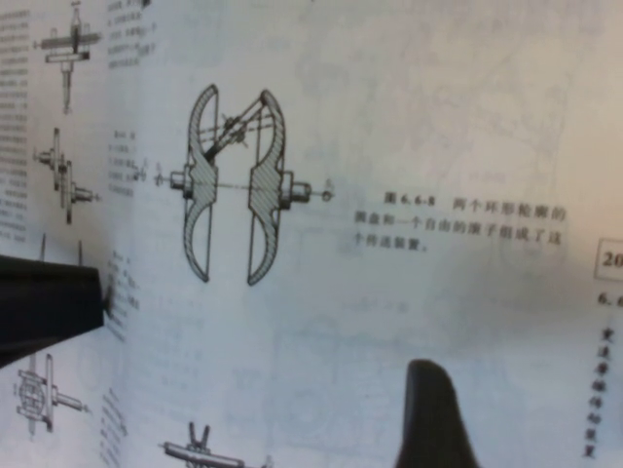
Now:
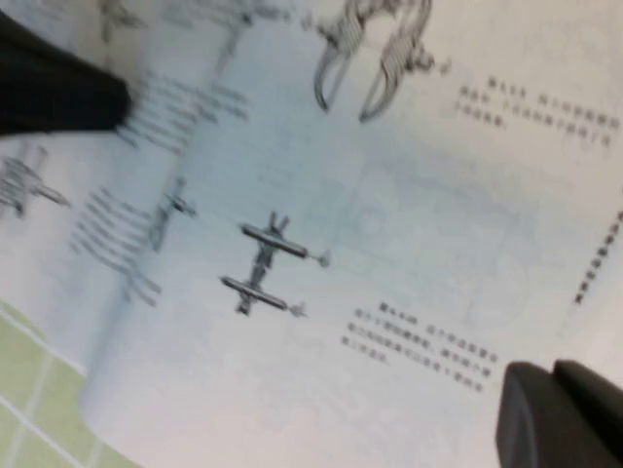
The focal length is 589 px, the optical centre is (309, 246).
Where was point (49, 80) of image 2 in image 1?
[14, 305]
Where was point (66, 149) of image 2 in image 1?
[71, 352]
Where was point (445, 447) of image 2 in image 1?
out of view
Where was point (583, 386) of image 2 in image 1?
on the gripper
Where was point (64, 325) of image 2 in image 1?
out of view
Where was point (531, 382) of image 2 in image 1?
on the gripper
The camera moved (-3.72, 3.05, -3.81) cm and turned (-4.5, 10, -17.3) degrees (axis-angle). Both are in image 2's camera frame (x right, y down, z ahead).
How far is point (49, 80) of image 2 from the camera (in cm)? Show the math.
Match in image 1: (14, 305)
Lens distortion: small
With the camera's turn undone = (14, 305) rotated by (4.5, -10, 17.3) degrees = (-125, 146)
Shift in x = -125 − 49 = -174 px
Pixels from centre = -125 − 309 = -434 px
Depth = (focal length × move right − pixels from centre × move ahead) / shift = (589 × (-3.72) − (-434) × (-3.81)) / (-174) = (-2191.08 − 1653.54) / (-174) = -3844.62 / (-174) = 22.1 cm
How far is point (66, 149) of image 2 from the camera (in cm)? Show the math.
Match in image 1: (71, 352)
Lens distortion: small
With the camera's turn undone = (71, 352) rotated by (4.5, -10, 17.3) degrees = (-72, 215)
Shift in x = -72 − 66 = -138 px
Pixels from centre = -72 − 309 = -381 px
Depth = (focal length × move right − pixels from centre × move ahead) / shift = (589 × (-3.72) − (-381) × (-3.81)) / (-138) = (-2191.08 − 1451.61) / (-138) = -3642.69 / (-138) = 26.4 cm
